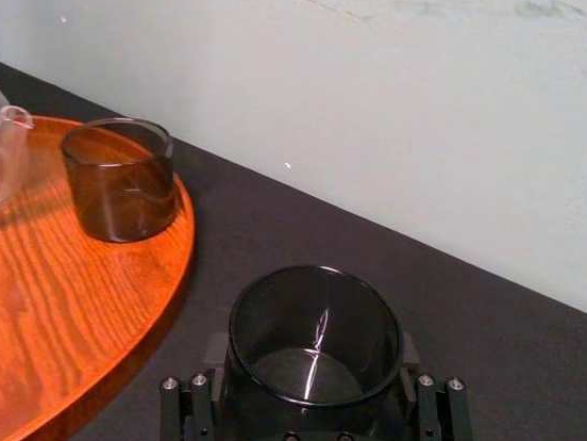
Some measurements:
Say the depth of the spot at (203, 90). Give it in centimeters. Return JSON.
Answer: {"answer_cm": 38}
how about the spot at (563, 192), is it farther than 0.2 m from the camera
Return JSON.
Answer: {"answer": true}
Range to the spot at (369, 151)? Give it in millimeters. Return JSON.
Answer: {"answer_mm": 324}
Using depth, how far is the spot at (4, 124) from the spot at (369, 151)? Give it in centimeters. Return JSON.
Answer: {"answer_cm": 24}
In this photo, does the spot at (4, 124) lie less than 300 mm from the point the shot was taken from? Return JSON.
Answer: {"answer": true}
